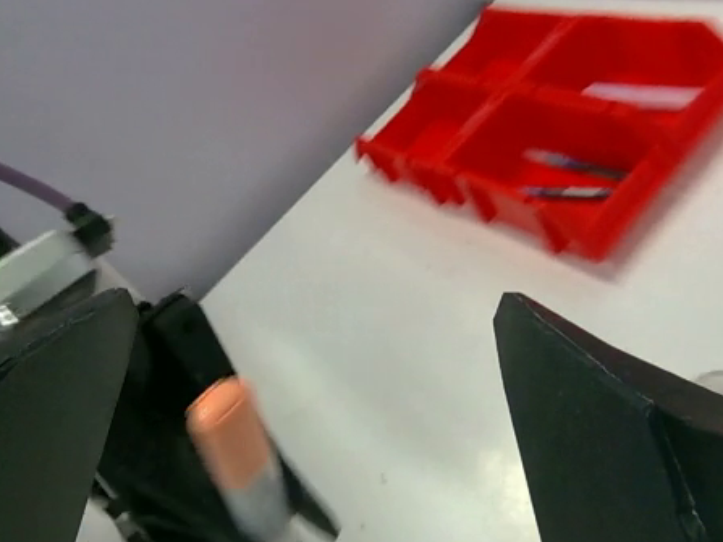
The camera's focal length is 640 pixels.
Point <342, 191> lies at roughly 0.82 m from the camera.
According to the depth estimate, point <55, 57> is 0.67 m from the camera.
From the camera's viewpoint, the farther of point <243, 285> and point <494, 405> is point <243, 285>.
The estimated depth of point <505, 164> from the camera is 0.67 m.
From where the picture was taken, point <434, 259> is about 0.66 m away.
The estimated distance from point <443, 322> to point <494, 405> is 0.10 m.
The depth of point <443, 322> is 0.61 m.
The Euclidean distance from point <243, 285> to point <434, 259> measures 0.27 m.
